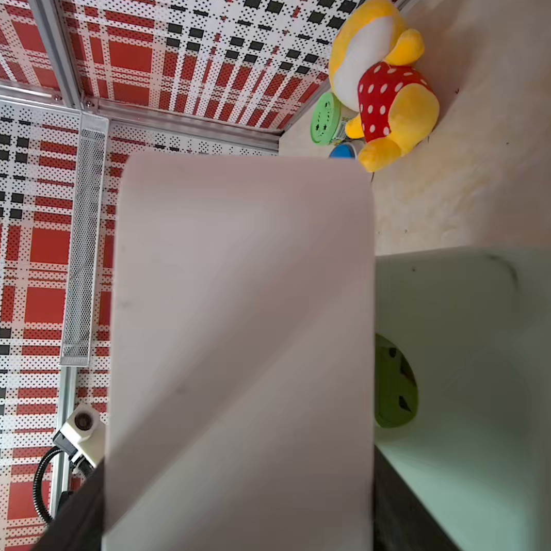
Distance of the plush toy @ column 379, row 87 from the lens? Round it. 37 cm
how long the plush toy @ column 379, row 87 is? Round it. 17 cm
